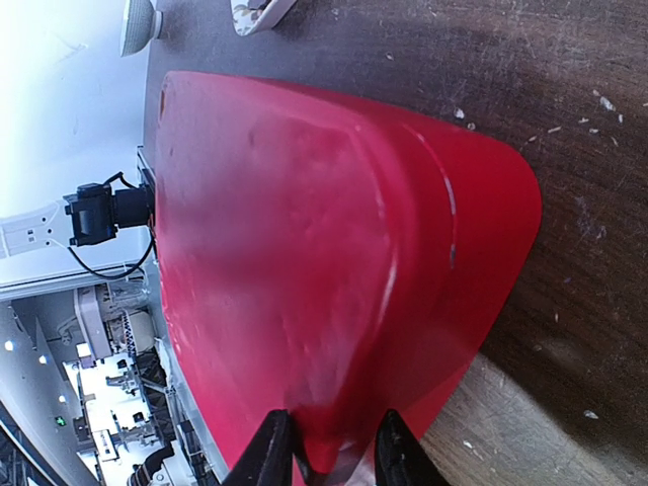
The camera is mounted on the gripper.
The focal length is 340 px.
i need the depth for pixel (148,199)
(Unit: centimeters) 48.4
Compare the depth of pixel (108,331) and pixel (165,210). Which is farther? pixel (108,331)
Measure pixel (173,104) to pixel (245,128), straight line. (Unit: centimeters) 8.7
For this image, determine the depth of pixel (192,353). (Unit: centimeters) 16.0
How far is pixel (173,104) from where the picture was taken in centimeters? 14.3
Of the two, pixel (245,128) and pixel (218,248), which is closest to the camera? pixel (245,128)
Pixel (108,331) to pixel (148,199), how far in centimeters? 45.8
